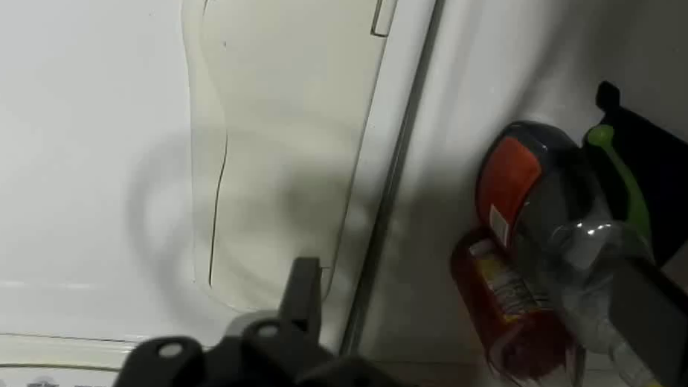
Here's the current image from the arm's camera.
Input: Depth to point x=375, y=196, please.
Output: 45.4 cm
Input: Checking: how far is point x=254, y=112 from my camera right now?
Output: 40.2 cm
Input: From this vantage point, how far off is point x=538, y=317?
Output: 39.1 cm
